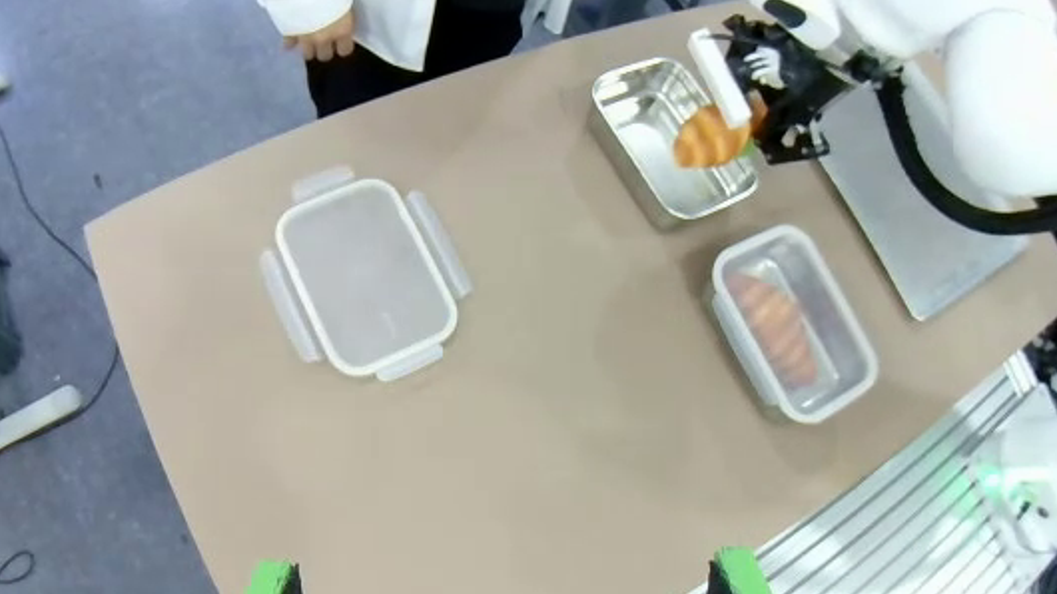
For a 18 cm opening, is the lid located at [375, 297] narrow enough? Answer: Yep.
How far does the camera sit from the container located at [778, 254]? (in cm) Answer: 73.5 cm.
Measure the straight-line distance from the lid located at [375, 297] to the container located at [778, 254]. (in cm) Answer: 42.5 cm.
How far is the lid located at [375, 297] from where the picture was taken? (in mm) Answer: 676 mm.
